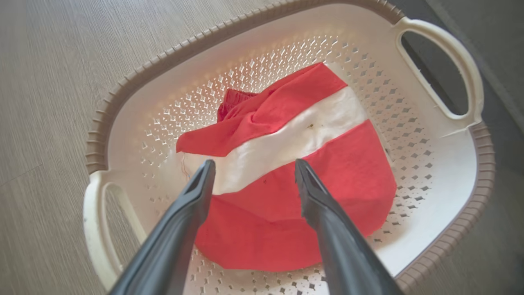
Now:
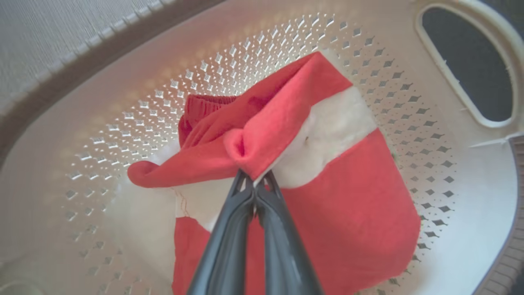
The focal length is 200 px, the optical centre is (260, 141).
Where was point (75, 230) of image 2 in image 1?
[143, 170]
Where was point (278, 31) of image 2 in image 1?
[295, 47]
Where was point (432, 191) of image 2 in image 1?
[416, 177]
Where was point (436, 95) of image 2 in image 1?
[415, 96]
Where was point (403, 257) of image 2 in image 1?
[381, 209]
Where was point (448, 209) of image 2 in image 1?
[427, 188]
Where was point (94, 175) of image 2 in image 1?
[158, 138]
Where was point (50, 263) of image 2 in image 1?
[128, 185]
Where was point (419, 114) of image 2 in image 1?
[404, 113]
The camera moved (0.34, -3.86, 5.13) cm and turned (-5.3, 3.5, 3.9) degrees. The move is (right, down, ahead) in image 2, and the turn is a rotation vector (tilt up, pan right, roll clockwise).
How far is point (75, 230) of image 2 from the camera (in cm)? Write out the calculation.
In image 1: (143, 170)
Lens distortion: too large to triangulate
Estimated depth ≈ 12.0 cm
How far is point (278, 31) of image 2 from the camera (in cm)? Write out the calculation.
In image 1: (295, 47)
Lens distortion: small
Without the rotation = (295, 47) rotated by (5.3, -3.5, -3.9) degrees = (277, 22)
Shift in y = 22 - 31 = -9 px, too small to triangulate
Estimated depth ≈ 15.3 cm
